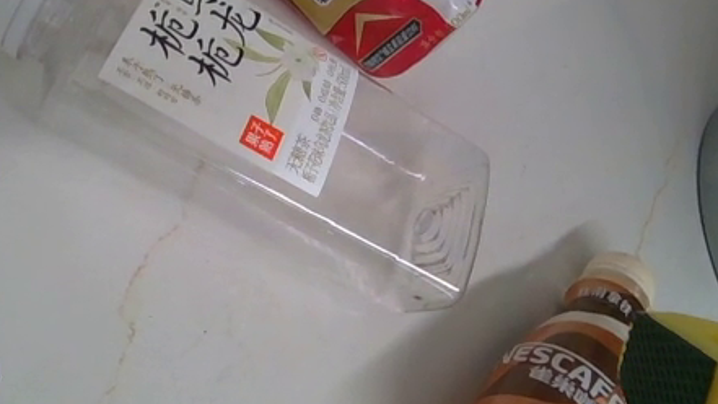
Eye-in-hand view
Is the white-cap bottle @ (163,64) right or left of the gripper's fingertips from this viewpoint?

Left

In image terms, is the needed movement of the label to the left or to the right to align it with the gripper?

Right

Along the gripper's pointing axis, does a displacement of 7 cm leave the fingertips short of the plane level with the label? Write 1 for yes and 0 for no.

1

